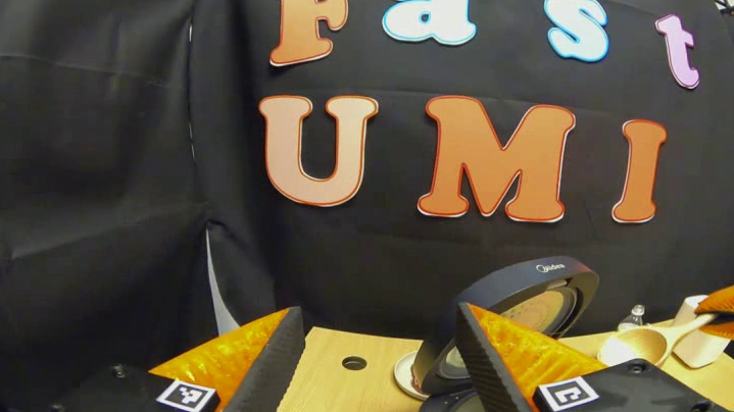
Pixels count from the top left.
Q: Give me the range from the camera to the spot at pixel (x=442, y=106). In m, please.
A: ~0.721 m
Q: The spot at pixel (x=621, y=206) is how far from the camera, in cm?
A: ~67.7 cm
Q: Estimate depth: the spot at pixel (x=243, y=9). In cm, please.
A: ~76.9 cm
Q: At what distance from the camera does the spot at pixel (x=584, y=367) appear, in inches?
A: ~3.2 in
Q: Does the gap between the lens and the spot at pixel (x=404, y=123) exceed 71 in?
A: nope
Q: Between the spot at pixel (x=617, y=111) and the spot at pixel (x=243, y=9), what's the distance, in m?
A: ~1.121 m
